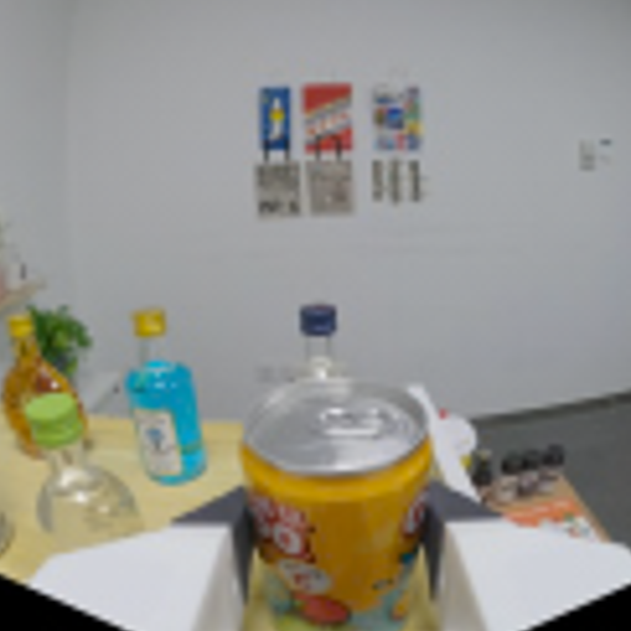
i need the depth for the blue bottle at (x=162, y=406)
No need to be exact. Approx. 9 in
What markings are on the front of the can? It has white and red lettering and colorful printed graphics on a yellow-orange background.
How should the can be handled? Hold it gently around the sides so that it doesn't get dented.
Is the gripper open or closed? It is partly open, with its jaws on either side of a can.
